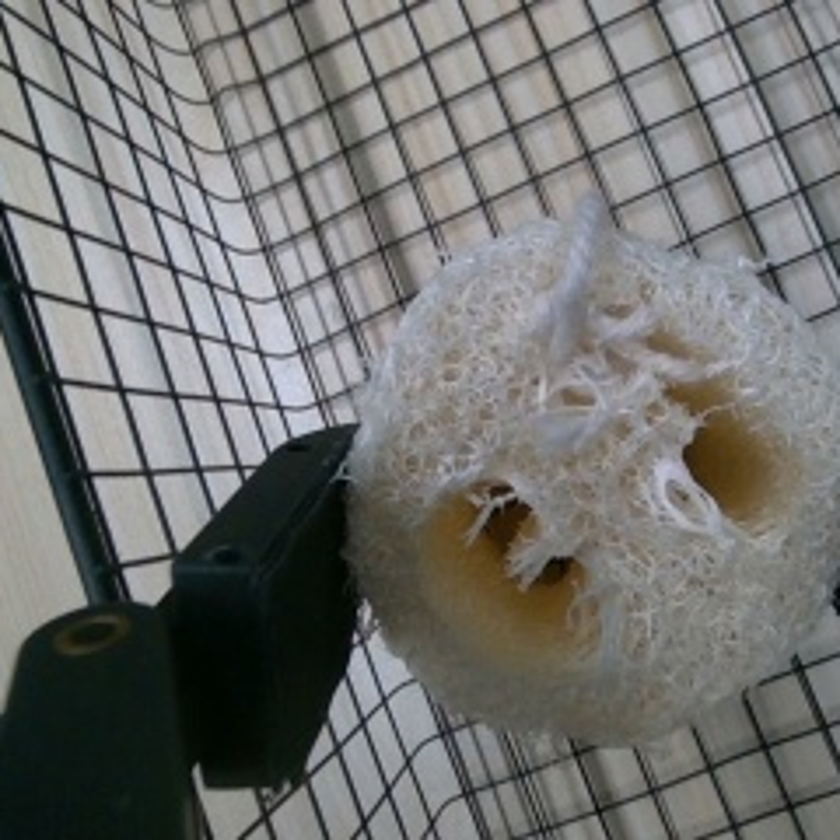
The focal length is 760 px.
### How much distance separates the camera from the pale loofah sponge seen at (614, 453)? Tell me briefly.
Somewhere near 0.079 m.

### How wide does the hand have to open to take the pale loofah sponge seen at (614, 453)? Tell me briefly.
About 0.056 m.

